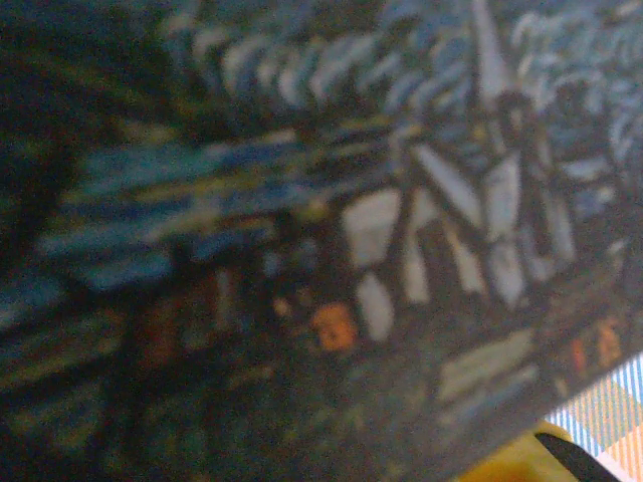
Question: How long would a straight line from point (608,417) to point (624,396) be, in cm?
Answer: Approximately 4.1 centimeters

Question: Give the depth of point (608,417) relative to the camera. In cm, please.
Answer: Approximately 61.1 centimeters

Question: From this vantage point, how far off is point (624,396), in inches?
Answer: Approximately 23.9 inches

